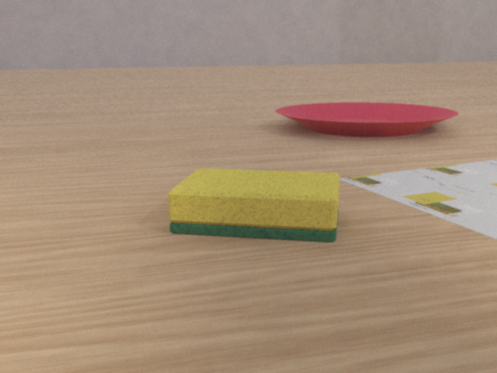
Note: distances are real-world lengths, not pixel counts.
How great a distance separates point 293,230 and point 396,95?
35.89 inches

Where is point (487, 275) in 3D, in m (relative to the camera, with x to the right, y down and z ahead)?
(0.103, 0.039, 0.234)

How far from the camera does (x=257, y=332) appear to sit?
7.40 inches

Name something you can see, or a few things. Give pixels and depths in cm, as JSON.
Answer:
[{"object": "sponge", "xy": [256, 204], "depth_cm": 27.6}]

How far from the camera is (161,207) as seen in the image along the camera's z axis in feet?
1.106

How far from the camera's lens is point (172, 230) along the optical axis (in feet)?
0.945

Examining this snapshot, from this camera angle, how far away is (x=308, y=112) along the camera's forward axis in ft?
2.341

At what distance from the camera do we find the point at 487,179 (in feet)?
1.312

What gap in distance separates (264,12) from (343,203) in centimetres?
291.0

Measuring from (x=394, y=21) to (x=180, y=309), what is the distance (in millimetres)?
3387

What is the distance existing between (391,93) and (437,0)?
8.284 feet

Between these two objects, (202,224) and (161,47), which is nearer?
(202,224)

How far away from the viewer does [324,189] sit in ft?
0.929

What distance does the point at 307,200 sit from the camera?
10.63 inches

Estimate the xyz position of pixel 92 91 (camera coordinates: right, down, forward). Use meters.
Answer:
(-0.375, -0.228, 1.292)

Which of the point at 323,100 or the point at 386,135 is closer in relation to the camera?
the point at 386,135

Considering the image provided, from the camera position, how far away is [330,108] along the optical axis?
0.737 metres

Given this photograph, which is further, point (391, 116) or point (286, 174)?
point (391, 116)
